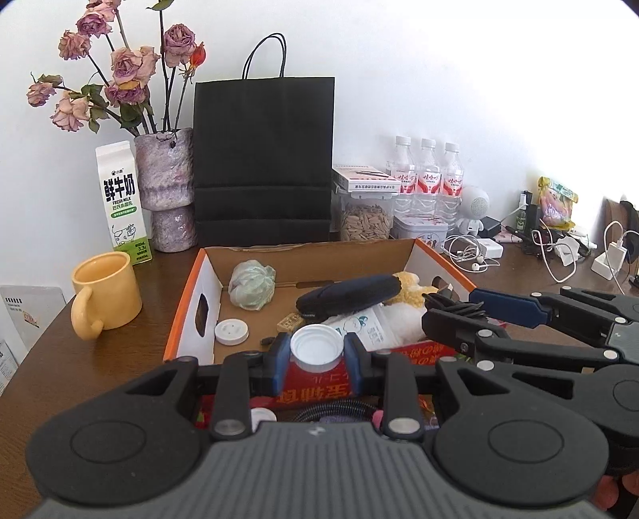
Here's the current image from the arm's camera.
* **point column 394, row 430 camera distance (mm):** 58
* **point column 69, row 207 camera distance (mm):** 573
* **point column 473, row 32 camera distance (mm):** 484
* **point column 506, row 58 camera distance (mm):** 513
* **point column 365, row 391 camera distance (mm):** 98
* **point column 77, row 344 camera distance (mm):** 293
